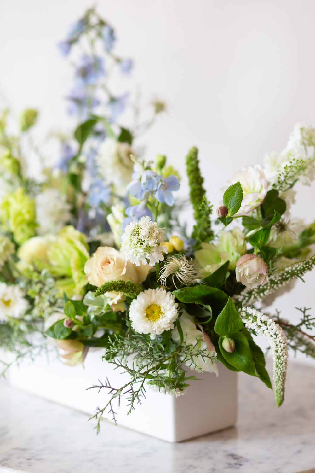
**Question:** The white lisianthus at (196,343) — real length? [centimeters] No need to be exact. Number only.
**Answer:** 6

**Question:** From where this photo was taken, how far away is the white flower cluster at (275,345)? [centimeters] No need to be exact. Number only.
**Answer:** 53

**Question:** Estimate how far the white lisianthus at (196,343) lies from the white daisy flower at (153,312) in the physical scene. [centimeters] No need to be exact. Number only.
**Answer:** 5

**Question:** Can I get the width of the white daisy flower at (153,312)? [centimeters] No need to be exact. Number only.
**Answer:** 5

